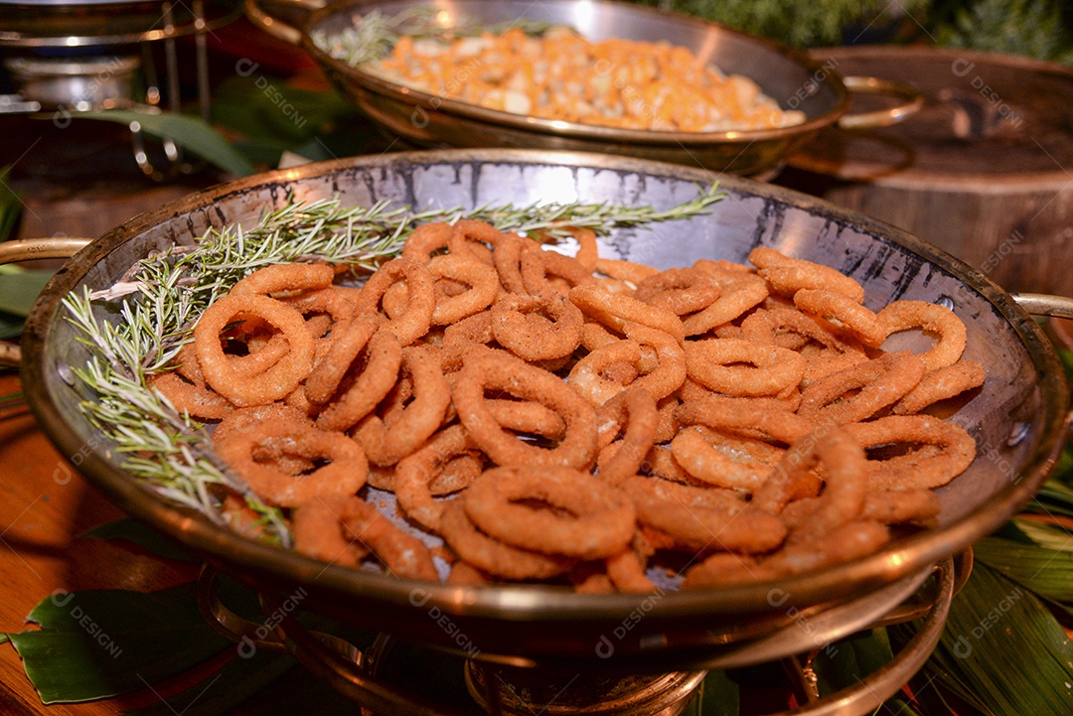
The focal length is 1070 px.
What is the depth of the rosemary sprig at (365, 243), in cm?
51.9
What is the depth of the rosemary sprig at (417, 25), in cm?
110.4
